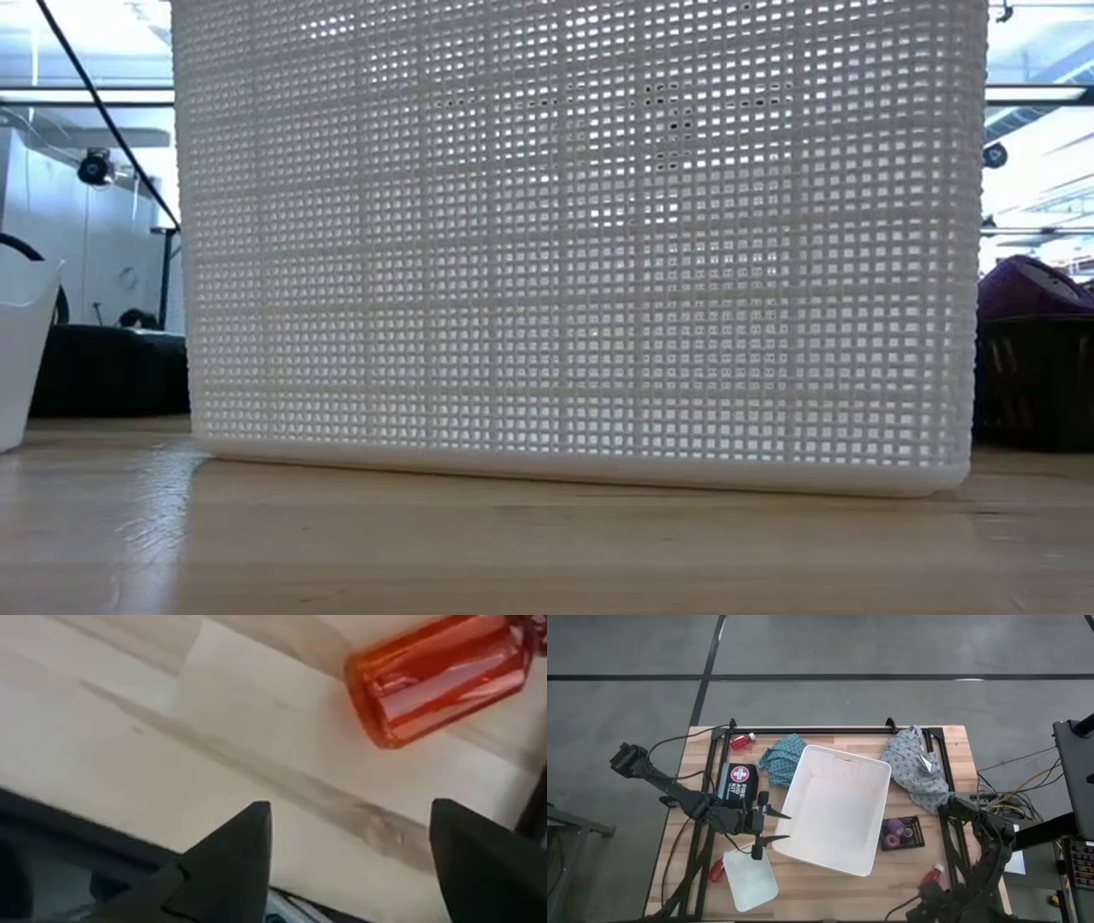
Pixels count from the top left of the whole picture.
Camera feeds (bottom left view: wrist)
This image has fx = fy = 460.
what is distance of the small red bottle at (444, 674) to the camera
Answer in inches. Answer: approx. 7.2 in
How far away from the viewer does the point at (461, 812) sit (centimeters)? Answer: approx. 9.4 cm
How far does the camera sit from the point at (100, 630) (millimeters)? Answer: approx. 195 mm
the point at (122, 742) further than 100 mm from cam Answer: yes
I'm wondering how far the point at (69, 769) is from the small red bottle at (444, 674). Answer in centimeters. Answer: approx. 16.2 cm
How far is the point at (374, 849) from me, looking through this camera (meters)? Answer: approx. 0.225 m
